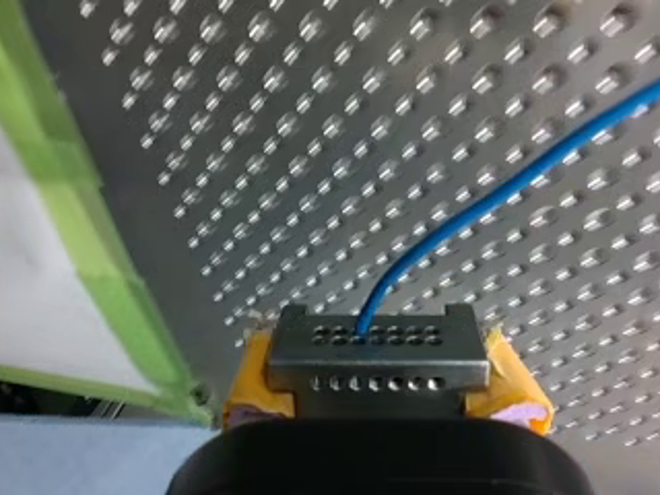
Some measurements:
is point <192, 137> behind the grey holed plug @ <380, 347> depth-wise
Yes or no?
Yes
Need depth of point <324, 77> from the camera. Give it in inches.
Roughly 9.3 in from the viewpoint.
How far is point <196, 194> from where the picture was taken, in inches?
Estimated at 12.0 in.
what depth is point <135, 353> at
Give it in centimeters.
42.6 cm, roughly.
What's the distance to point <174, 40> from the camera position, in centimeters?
24.7 cm, roughly.
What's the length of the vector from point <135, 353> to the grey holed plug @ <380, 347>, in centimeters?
I get 34.3 cm.
